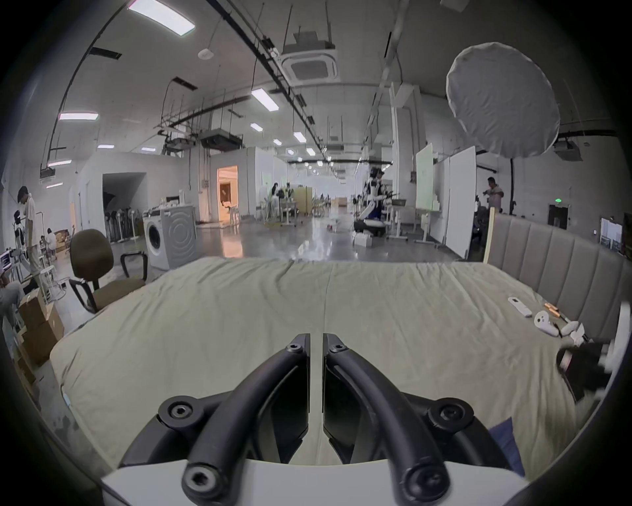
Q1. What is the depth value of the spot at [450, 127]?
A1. 4.716 m.

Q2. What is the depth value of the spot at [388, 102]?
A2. 4.858 m.

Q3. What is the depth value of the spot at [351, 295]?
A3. 0.677 m.

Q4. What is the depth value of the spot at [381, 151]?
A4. 6.492 m.

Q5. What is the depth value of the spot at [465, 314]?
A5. 0.491 m.

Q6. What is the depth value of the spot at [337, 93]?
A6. 4.989 m.

